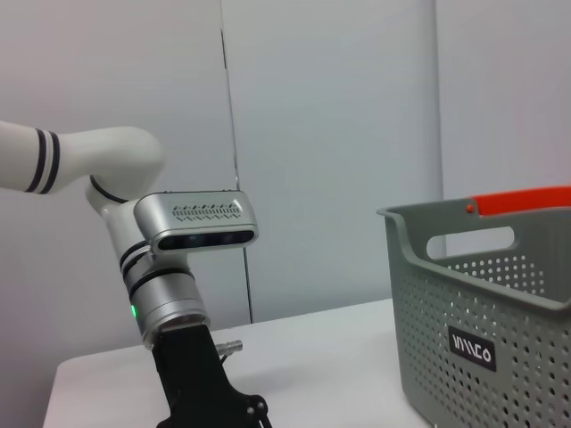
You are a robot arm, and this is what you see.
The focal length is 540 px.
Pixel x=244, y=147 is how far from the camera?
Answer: 87.2 cm
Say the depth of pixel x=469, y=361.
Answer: 41.4 cm
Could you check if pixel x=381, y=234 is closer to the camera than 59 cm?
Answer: no
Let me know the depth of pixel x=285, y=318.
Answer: 85.4 cm
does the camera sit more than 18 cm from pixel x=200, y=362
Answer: yes
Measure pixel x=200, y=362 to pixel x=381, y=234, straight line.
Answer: 56.9 cm
